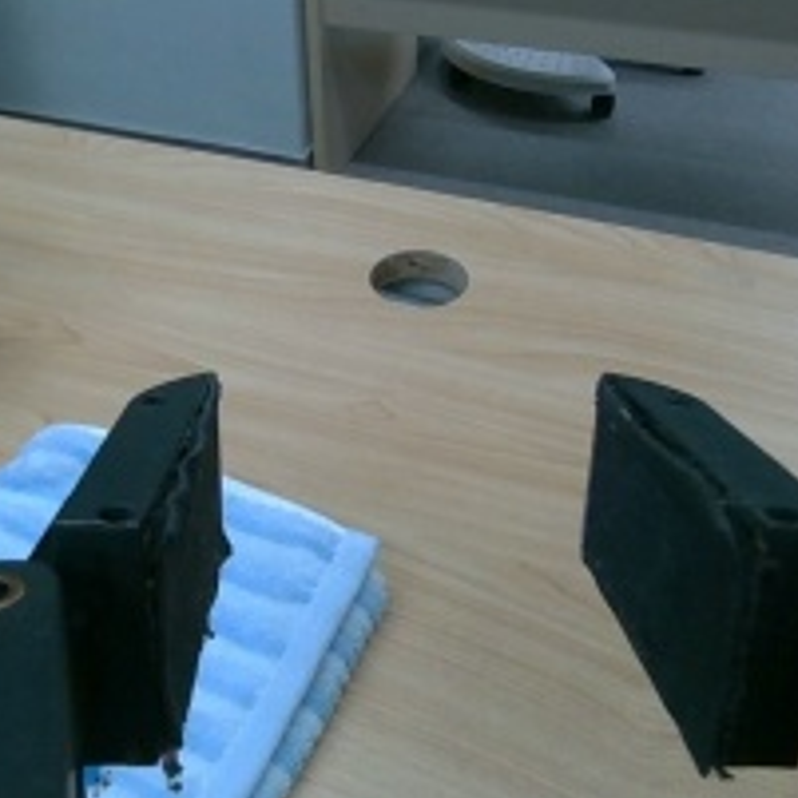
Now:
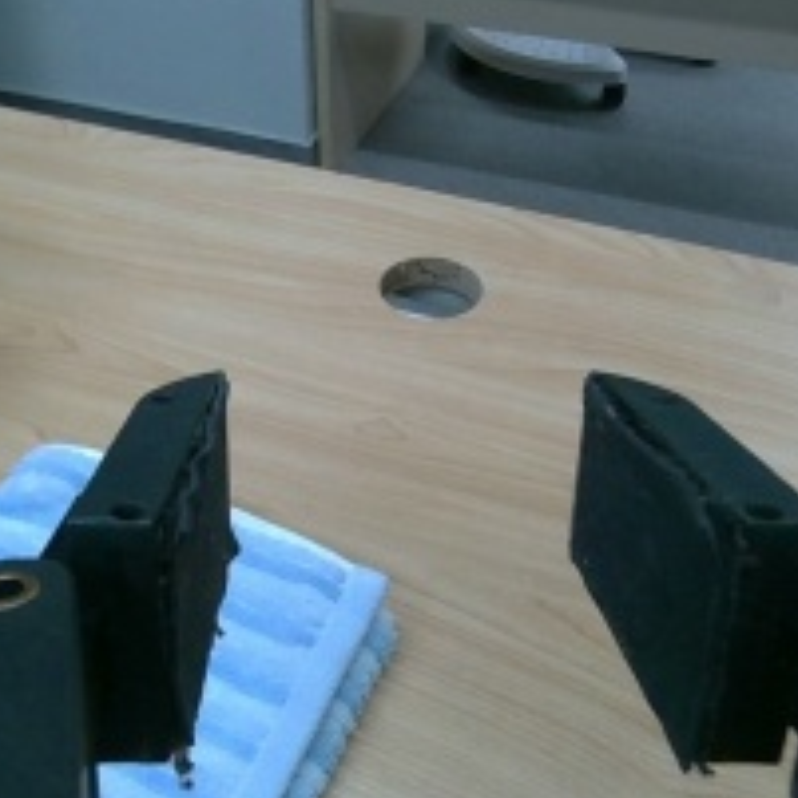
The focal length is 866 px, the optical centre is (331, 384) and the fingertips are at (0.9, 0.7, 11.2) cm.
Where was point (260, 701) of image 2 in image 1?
[258, 655]
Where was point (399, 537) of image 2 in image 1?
[388, 508]
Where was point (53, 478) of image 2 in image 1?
[61, 455]
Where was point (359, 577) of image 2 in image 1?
[351, 540]
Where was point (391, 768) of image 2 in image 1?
[383, 716]
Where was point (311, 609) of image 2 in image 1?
[306, 569]
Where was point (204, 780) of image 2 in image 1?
[206, 726]
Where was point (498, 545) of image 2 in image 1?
[484, 514]
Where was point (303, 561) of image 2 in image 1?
[299, 526]
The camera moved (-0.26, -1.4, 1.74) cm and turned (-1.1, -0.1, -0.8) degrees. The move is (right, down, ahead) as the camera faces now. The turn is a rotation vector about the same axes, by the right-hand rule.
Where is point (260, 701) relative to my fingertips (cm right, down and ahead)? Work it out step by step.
Same point in image 1: (258, 655)
Lens distortion: small
Corrected for the turn = (258, 655) rotated by (1.1, 0.1, 0.8) degrees = (256, 636)
Parallax in y = 636 - 701 = -65 px
Pixels from centre = 636 - 384 = 252 px
Depth = (focal length * move down - pixels from centre * move ahead) / parallax = (866 * (-1.4) - 252 * 1.74) / (-65) = (-1212.4 - 438.48) / (-65) = -1650.88 / (-65) = 25.4 cm
Right of the camera = (x - centre x) * depth / focal length = (260 - 331) * 25.4 / 866 = -2.1 cm
Down from the camera = (y - centre y) * depth / focal length = (701 - 384) * 25.4 / 866 = 9.3 cm
From the fingertips = (right, down, depth) - fingertips = (-2.1, 9.3, 25.4) - (0.9, 0.7, 11.2) = (-3.0, 8.6, 14.2) cm
Between the fingers? no
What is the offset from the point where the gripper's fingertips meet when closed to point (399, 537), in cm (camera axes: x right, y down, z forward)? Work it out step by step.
Same point in image 1: (388, 508)
Lens distortion: small
Corrected for the turn = (388, 508) rotated by (1.1, 0.1, 0.8) degrees = (388, 492)
Parallax in y = 492 - 537 = -45 px
Pixels from centre = 492 - 384 = 108 px
Depth = (focal length * move down - pixels from centre * move ahead) / parallax = (866 * (-1.4) - 108 * 1.74) / (-45) = (-1212.4 - 187.92) / (-45) = -1400.32 / (-45) = 31.1 cm
Right of the camera = (x - centre x) * depth / focal length = (399 - 331) * 31.1 / 866 = 2.4 cm
Down from the camera = (y - centre y) * depth / focal length = (537 - 384) * 31.1 / 866 = 5.5 cm
From the fingertips = (right, down, depth) - fingertips = (2.4, 5.5, 31.1) - (0.9, 0.7, 11.2) = (1.5, 4.8, 19.9) cm
Between the fingers? no
